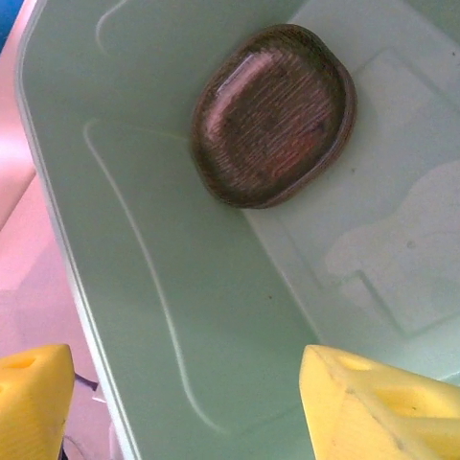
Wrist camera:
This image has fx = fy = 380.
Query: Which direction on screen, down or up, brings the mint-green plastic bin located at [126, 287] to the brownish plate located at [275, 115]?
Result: up
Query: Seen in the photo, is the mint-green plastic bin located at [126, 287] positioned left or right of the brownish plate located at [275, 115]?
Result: left
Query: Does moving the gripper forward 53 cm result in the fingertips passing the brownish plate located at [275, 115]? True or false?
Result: true
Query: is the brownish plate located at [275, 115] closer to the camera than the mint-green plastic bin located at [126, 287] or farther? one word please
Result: farther
